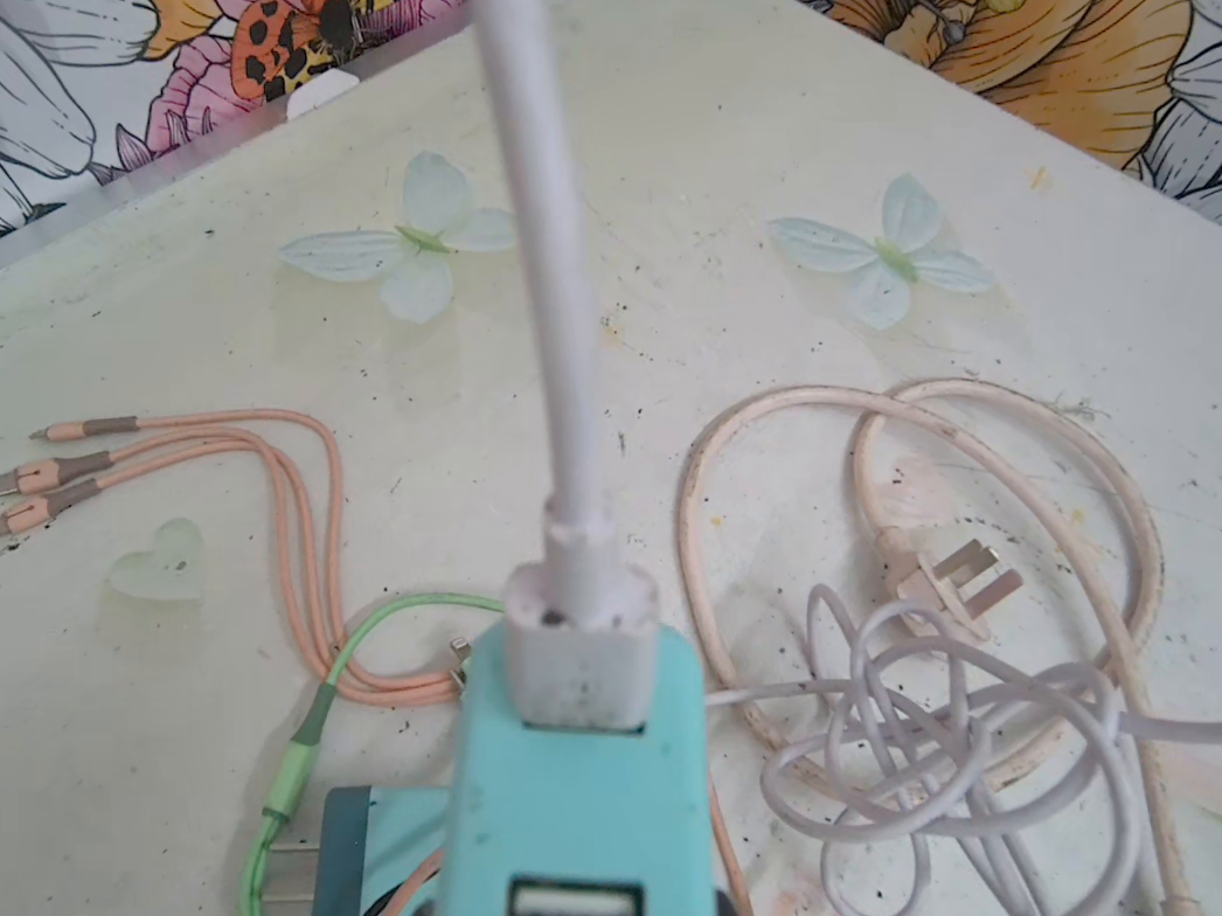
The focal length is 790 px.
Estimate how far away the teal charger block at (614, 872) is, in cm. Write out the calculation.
Actual span ~ 2.5 cm
Edge pixels: (442, 869), (712, 874)
Apparent span = sqrt((712 - 442)**2 + (874 - 869)**2) = 270 px
Depth = focal length * actual span / apparent span = 790 * 2.5 / 270 = 7.3 cm
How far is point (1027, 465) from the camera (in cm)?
34.6
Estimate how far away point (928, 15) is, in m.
0.559
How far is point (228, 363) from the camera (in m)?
0.339
